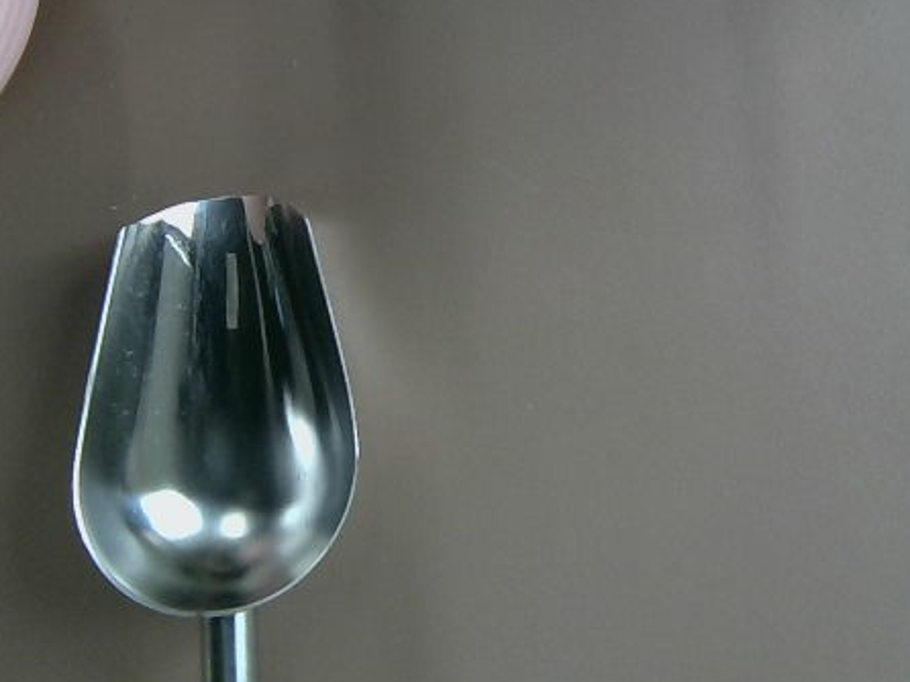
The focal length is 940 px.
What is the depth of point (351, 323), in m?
0.364
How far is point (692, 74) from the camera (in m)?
0.367
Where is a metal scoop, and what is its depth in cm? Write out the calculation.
Position in the image: (217, 456)
Edges: (79, 444), (351, 487)
Apparent span = √((351 - 79)² + (487 - 444)²) = 275 px
Actual span ≈ 9.6 cm
Distance from the camera = focal length × actual span / apparent span = 940 × 9.6 / 275 = 32.8 cm
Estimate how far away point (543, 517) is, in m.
0.361
